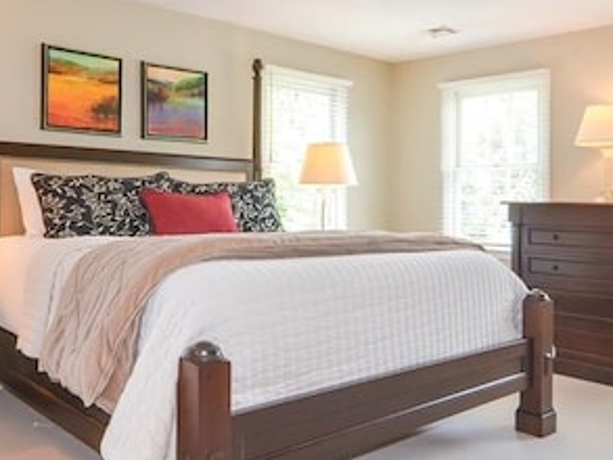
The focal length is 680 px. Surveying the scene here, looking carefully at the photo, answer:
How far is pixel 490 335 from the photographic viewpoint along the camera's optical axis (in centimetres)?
300

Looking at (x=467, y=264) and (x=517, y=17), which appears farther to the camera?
(x=517, y=17)

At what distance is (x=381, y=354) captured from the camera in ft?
8.21

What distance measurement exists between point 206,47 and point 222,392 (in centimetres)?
334

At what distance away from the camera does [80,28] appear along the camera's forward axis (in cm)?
406

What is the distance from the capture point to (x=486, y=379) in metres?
2.93

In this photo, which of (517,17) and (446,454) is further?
(517,17)

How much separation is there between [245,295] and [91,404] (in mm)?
665

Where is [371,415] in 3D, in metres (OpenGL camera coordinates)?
(0.23, -0.65, -2.44)

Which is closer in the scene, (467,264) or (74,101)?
(467,264)

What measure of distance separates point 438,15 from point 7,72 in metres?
2.78

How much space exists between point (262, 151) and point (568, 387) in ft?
8.56

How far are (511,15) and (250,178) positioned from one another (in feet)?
7.03

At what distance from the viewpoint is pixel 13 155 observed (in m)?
3.78

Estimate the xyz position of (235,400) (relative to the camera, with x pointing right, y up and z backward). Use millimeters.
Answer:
(-213, -505, -2043)

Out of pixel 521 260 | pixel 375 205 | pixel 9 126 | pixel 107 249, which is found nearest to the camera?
pixel 107 249

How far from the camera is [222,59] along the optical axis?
4811 mm

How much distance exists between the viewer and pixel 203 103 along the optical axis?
4684 mm

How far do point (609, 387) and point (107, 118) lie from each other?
3.47 metres

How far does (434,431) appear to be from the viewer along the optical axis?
3238 mm

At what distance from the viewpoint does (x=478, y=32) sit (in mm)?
4999

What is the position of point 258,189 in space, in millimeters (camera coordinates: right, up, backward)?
(-316, 271, -4391)

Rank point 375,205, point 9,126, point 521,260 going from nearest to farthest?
point 9,126 → point 521,260 → point 375,205
